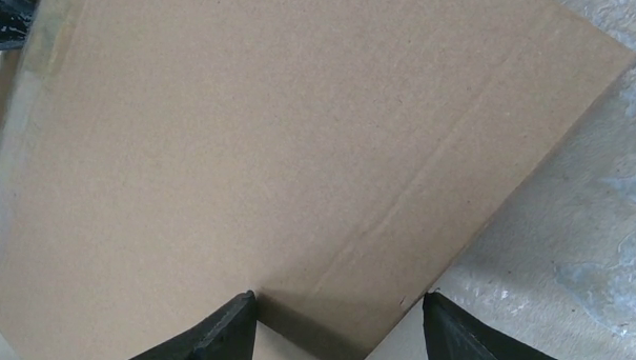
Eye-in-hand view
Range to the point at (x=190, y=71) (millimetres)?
The point at (x=190, y=71) is at a depth of 151 mm.

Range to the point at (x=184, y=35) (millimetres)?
The point at (x=184, y=35) is at a depth of 150 mm.

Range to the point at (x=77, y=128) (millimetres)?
The point at (x=77, y=128) is at a depth of 183 mm.

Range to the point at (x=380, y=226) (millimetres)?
The point at (x=380, y=226) is at a depth of 125 mm.

